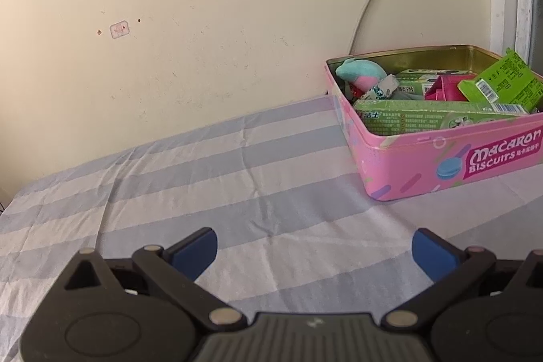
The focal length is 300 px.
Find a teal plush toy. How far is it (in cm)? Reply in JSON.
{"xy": [359, 73], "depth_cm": 41.4}
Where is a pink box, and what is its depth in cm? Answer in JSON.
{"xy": [444, 88], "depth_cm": 32.2}
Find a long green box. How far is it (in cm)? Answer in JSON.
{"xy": [432, 119], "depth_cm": 28.6}
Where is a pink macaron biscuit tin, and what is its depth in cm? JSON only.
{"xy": [501, 163], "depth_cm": 26.5}
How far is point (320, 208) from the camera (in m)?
0.283
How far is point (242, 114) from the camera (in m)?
0.515
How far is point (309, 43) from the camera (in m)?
0.478
